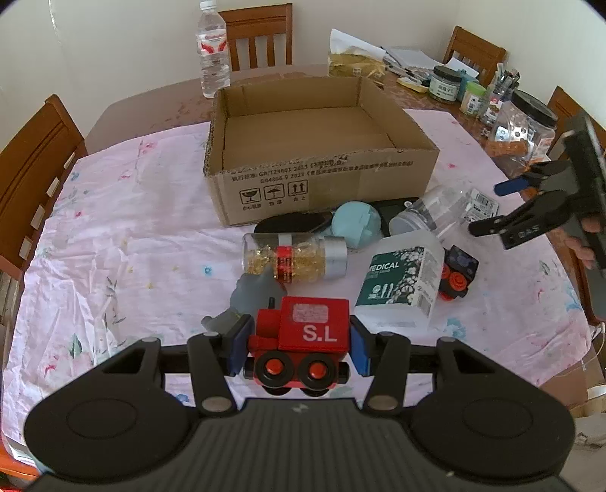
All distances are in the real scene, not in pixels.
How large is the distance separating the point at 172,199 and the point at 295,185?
166 millimetres

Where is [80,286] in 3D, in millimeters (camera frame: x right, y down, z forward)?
(-253, 37, 253)

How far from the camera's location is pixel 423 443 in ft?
0.143

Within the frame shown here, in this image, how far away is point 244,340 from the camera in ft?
0.389

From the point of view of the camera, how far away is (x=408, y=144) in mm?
331

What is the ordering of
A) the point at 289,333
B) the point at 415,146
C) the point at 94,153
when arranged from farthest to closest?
the point at 94,153 → the point at 415,146 → the point at 289,333

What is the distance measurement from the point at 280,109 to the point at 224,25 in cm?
22.8

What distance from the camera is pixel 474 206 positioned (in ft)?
1.067

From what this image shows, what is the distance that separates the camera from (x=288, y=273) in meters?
0.239

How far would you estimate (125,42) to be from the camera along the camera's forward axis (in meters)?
0.820

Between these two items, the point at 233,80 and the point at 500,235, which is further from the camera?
the point at 233,80

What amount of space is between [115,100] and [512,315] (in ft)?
5.408

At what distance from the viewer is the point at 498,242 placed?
29.5 centimetres

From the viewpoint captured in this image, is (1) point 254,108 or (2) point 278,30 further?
(2) point 278,30

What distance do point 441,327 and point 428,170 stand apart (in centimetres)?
17.3

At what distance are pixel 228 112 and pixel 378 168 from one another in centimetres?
28.7

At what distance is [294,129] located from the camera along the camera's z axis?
0.402 m

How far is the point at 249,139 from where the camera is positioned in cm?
38.4

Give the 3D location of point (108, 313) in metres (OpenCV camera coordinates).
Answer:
(-0.197, 0.061, 0.237)

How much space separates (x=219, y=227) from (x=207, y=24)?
419mm

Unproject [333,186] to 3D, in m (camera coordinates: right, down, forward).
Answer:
(0.035, -0.070, 0.285)

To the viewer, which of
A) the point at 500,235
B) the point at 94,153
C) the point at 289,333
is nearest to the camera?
the point at 289,333

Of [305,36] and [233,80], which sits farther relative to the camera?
[305,36]
